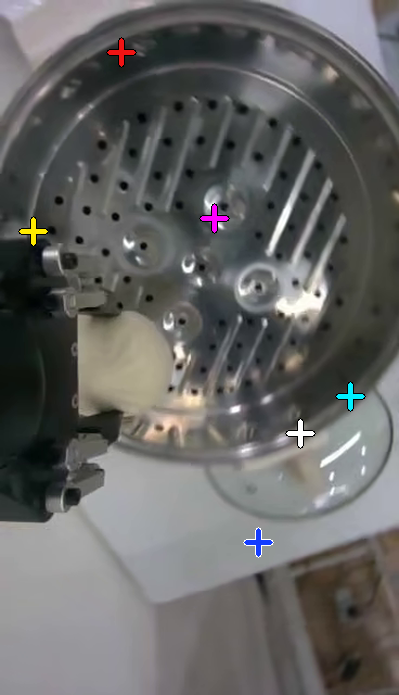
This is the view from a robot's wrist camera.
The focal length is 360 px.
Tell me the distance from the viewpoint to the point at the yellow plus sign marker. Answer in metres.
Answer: 0.291 m
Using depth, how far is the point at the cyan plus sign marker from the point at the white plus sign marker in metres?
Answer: 0.048 m
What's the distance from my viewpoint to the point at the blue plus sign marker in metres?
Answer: 0.620 m
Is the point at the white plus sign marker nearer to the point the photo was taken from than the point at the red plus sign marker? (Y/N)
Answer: N
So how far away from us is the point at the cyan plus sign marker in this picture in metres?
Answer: 0.276 m
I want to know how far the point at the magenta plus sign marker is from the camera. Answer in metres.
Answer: 0.289 m
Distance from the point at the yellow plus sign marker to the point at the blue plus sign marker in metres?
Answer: 0.595 m
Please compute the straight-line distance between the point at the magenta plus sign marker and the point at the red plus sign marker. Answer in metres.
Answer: 0.121 m
